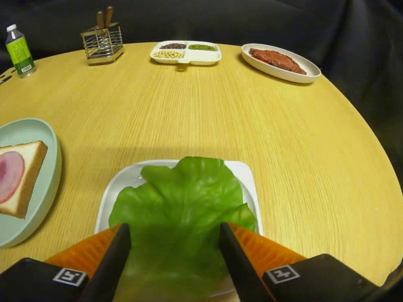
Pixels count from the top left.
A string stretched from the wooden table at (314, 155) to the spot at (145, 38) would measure 0.616 m.
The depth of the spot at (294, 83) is 0.376 m.
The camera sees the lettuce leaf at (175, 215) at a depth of 0.142 m.
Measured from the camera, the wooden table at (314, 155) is 0.230 m away.
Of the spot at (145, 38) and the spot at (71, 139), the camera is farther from the spot at (145, 38).
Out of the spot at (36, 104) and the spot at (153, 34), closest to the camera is the spot at (36, 104).
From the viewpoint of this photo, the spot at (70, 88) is 0.307 m away.
